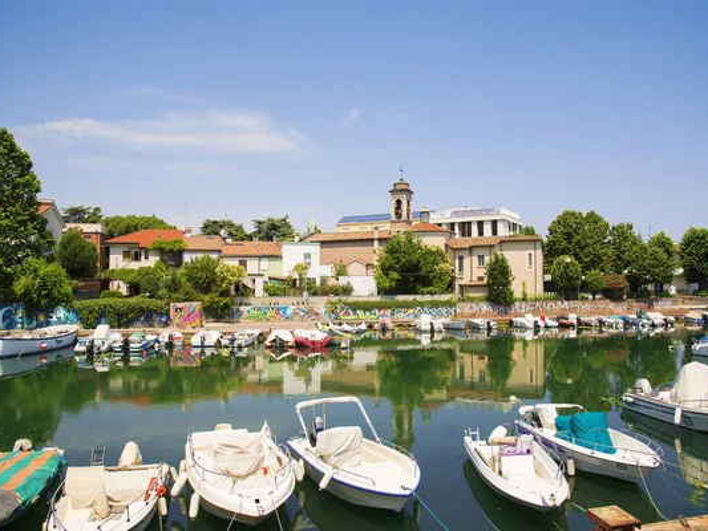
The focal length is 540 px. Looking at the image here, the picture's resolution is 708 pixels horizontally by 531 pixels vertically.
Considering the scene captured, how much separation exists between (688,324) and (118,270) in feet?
203

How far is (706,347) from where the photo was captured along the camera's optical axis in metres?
36.8

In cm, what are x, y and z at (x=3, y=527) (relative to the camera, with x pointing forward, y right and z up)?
(1243, -801, -600)

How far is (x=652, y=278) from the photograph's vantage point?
2498 inches

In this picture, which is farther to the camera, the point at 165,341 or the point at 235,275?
the point at 235,275

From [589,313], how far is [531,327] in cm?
1055

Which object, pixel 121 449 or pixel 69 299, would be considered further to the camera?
pixel 69 299

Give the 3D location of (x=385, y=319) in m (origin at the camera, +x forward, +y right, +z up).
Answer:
(56.78, 3.36, -5.67)

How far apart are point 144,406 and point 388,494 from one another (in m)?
16.1

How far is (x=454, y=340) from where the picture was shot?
48494 mm

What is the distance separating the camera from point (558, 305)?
197ft

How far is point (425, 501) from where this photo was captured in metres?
14.2

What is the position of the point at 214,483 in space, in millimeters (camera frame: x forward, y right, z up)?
(12692, -3267, -5124)

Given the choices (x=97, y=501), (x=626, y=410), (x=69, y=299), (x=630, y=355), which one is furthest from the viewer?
(x=69, y=299)

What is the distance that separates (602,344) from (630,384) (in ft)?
56.3

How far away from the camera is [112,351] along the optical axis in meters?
41.3

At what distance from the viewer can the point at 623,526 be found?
999cm

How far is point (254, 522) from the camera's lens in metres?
12.0

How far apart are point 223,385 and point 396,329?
2850 cm

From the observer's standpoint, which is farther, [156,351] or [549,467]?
[156,351]

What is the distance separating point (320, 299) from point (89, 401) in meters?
32.7

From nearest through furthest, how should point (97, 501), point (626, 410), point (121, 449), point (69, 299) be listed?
point (97, 501)
point (121, 449)
point (626, 410)
point (69, 299)

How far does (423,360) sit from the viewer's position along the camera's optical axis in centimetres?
3792
